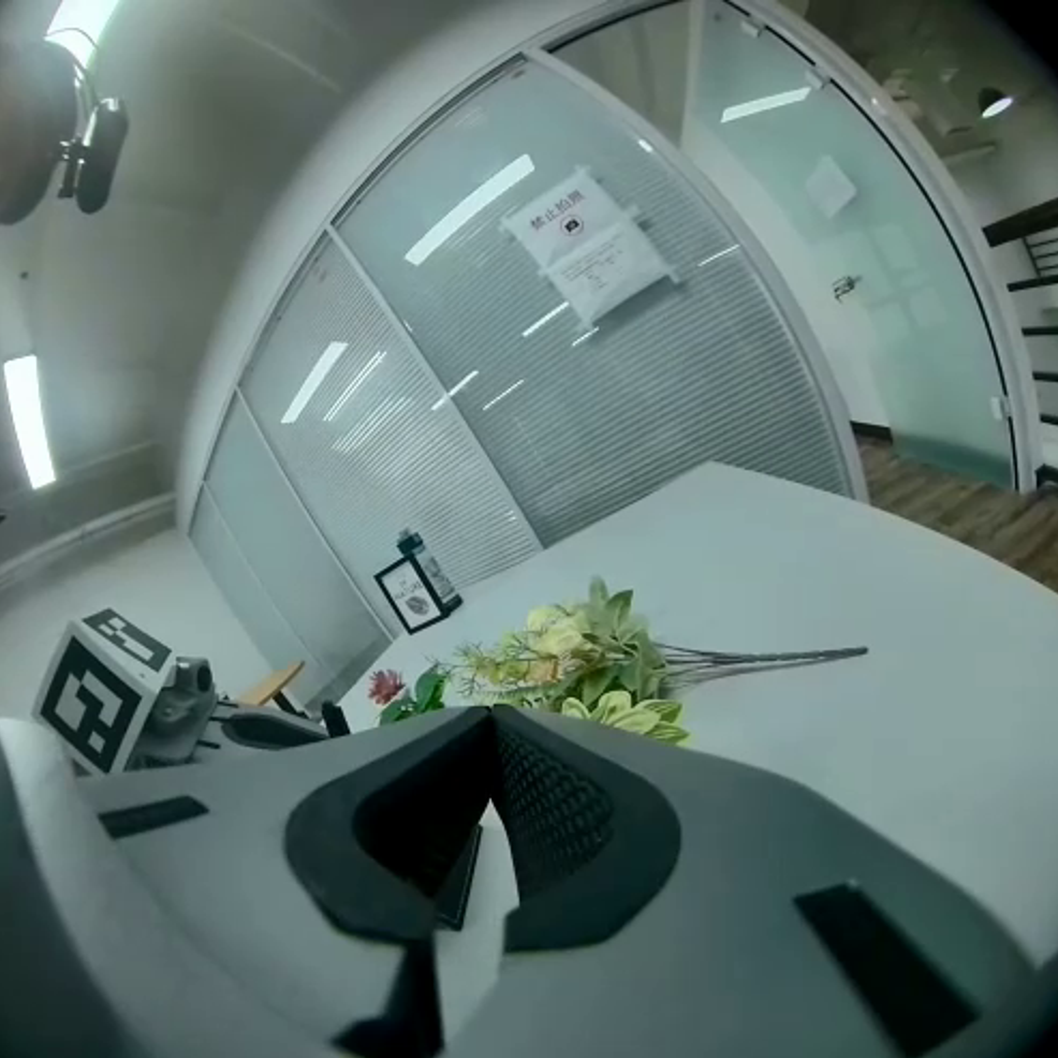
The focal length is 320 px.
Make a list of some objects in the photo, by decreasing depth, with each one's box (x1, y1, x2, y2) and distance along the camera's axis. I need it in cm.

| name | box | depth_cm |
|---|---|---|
| dark bottle | [397, 528, 461, 612] | 88.0 |
| red flower | [369, 670, 406, 706] | 45.9 |

